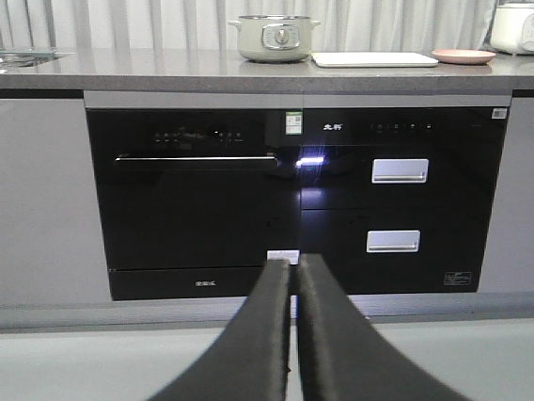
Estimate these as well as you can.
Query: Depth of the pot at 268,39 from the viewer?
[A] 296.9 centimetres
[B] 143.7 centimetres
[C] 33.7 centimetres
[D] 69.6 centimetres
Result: [B] 143.7 centimetres
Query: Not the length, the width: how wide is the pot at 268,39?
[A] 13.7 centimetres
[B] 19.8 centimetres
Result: [A] 13.7 centimetres
